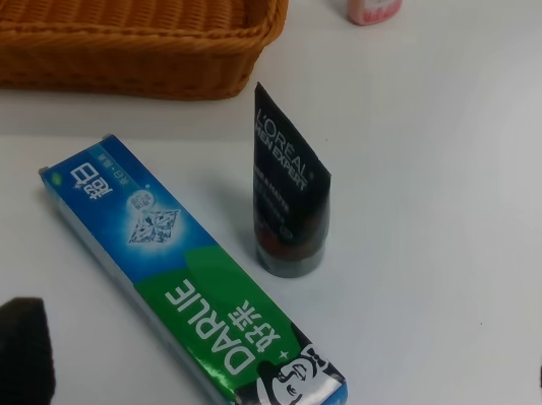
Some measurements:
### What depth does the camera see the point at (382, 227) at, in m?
0.438 m

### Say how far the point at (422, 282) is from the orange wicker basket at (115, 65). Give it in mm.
275 mm

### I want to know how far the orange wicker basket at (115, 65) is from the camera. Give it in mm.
464 mm

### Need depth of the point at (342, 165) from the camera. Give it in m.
0.472 m

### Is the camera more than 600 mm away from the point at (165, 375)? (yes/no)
No

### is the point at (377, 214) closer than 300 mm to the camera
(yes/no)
No

